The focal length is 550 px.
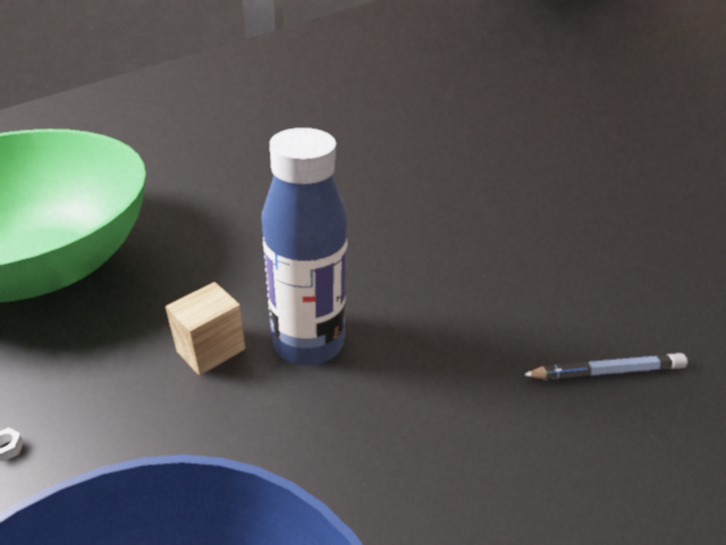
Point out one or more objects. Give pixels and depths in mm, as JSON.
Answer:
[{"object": "block", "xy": [207, 327], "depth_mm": 299}, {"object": "nut", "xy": [11, 446], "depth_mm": 267}, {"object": "pencil", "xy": [609, 367], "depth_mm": 323}, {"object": "bowl", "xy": [61, 207], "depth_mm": 419}, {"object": "bottle", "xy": [305, 248], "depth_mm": 269}]

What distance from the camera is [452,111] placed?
0.614m

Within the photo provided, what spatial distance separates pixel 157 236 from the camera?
0.413 meters

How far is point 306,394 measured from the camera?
30.7 cm

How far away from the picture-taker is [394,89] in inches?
25.92

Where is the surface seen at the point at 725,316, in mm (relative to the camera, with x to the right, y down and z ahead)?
(245, 29, 372)

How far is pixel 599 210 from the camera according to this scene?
1.537 feet

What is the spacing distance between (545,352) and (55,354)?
0.958 feet

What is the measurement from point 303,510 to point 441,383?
0.141 m

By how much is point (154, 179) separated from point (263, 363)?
0.236 meters

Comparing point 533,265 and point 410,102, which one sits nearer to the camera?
point 533,265

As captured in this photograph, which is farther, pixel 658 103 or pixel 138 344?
pixel 658 103

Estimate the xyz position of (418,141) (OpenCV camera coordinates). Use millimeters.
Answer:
(55, -132, 554)

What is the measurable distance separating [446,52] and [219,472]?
2.306 ft

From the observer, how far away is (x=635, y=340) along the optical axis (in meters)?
0.351

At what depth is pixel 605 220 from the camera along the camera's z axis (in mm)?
457

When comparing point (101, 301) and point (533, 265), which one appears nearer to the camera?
point (101, 301)

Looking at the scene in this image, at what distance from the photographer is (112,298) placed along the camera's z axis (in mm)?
360
